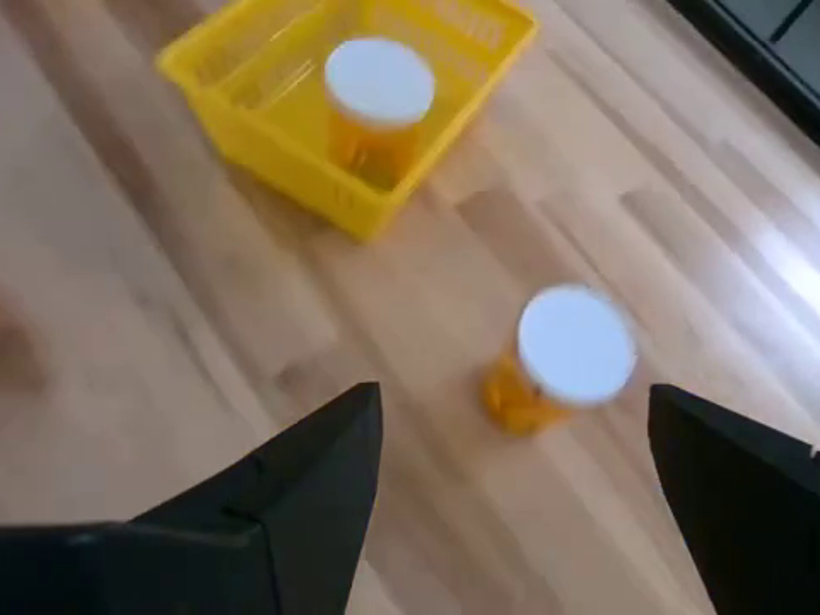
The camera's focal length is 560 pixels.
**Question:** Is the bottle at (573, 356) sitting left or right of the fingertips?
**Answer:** right

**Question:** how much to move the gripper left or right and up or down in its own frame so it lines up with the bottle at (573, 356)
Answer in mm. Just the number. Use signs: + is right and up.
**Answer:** [24, -26]

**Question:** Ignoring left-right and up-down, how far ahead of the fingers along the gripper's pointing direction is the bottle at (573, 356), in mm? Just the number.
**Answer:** 78

